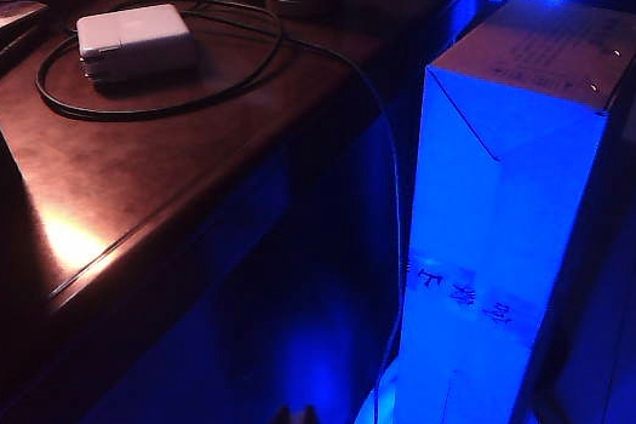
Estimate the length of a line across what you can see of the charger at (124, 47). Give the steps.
Physical size ≈ 7.9 cm
Opposite edges: (79, 55), (192, 35)
Size in the image = √((192 − 79)² + (55 − 35)²) = 115 px
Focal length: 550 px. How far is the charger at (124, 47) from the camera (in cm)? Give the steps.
Depth = focal length × physical size / size in the image = 550 × 7.9 / 115 = 37.8 cm
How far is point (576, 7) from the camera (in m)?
0.428
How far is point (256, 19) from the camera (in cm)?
50.4
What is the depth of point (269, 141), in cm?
34.6
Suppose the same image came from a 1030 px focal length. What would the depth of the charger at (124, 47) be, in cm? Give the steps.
Depth = focal length × physical size / size in the image = 1030 × 7.9 / 115 = 70.8 cm
